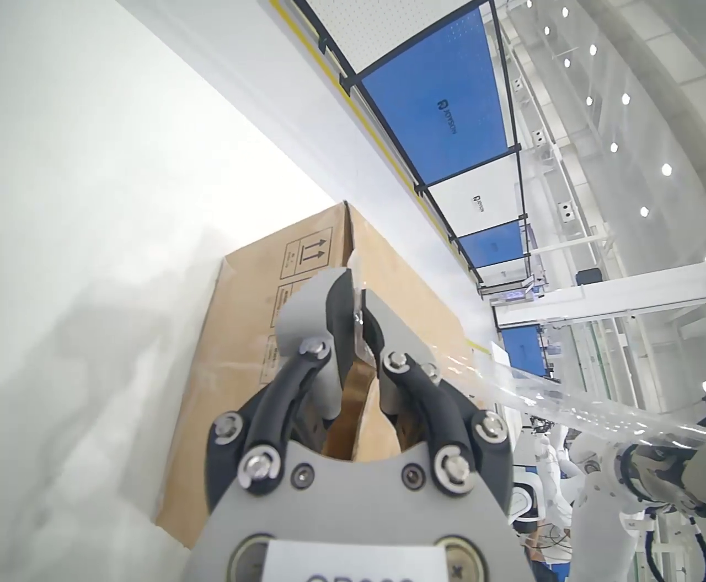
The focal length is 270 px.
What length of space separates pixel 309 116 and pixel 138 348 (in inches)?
69.78

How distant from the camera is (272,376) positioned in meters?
0.165

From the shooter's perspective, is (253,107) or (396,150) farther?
(396,150)

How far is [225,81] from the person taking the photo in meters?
1.075

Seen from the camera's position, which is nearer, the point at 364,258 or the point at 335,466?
the point at 335,466

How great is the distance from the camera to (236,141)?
318mm

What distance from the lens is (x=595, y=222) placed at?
5.697m

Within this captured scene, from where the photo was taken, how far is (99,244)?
0.620 feet

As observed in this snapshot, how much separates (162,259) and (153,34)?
240 mm

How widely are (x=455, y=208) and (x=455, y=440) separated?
3.743 metres

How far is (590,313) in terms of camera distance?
18.630 feet

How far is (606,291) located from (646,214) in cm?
195.1

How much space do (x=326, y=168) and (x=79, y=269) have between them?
63.84 inches

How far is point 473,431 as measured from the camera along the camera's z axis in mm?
71

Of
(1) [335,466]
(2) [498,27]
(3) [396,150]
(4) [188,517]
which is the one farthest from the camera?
(3) [396,150]

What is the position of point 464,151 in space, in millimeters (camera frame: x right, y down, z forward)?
(1058, -1412, 2624)

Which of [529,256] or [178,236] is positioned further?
[529,256]

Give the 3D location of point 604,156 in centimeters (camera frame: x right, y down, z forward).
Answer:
(585.0, -323.0, 586.5)

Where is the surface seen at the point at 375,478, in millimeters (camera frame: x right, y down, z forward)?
(4, 46, 63)

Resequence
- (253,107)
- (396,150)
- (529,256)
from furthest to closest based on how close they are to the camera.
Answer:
(529,256)
(396,150)
(253,107)

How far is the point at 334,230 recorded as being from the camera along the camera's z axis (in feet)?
0.610

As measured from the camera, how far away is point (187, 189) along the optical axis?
0.255 m

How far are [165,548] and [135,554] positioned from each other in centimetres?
2.2
